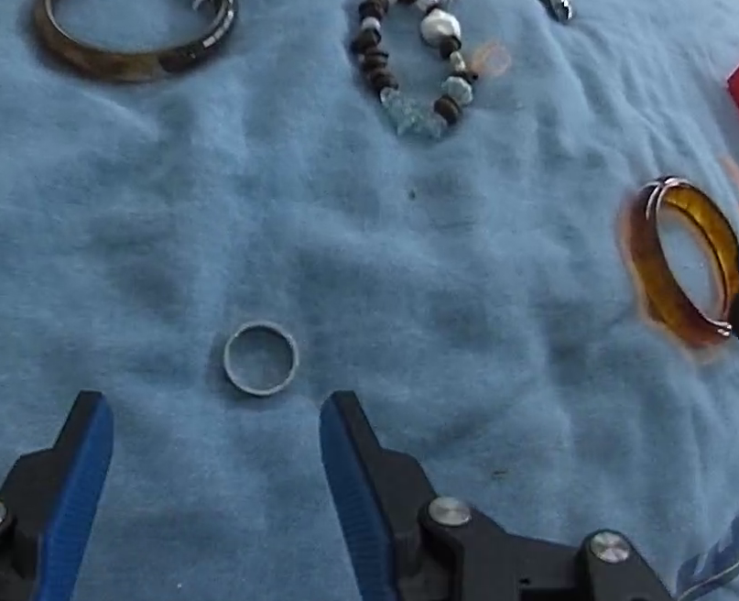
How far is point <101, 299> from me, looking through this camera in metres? 0.137 m
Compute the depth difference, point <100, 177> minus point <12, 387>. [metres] 0.027 m
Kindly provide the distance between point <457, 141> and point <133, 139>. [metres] 0.111 m
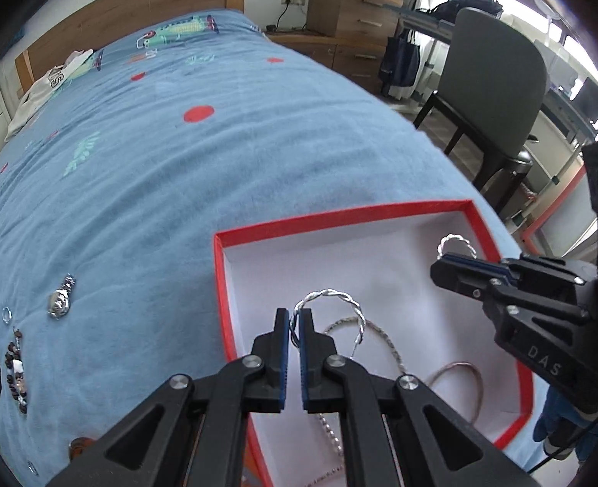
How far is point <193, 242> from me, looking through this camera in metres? 0.166 m
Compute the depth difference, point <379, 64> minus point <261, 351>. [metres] 1.144 m
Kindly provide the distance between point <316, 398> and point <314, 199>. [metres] 0.155 m
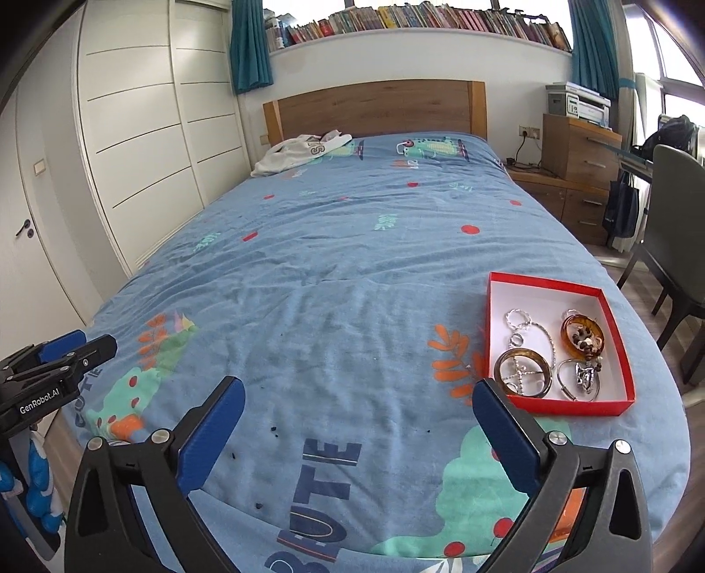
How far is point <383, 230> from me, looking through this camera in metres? 0.598 m
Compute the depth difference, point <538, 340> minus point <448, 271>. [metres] -0.142 m
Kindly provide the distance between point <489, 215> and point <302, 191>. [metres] 0.670 m
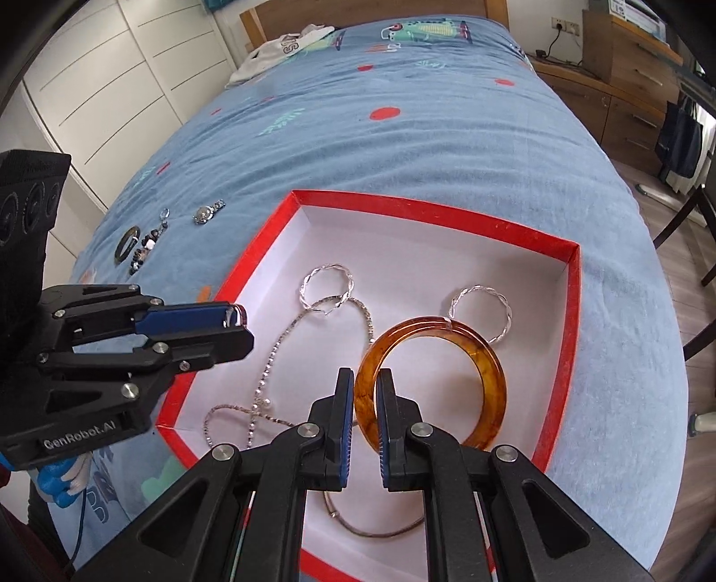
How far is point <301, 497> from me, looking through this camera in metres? 0.058 m
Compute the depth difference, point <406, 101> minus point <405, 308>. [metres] 0.169 m
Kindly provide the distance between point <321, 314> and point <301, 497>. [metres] 0.132 m
